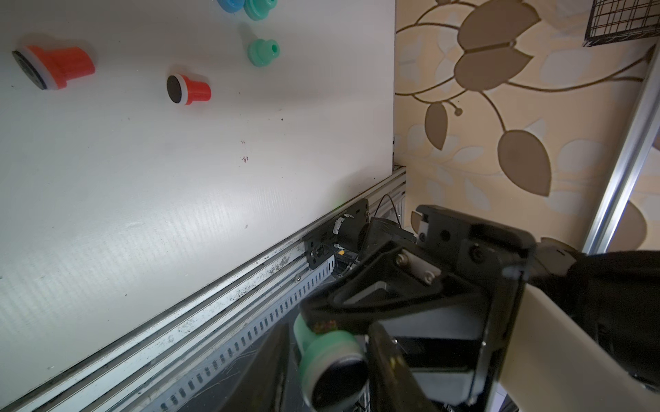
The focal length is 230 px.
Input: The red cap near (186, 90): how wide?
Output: It's about 2.3 centimeters across.
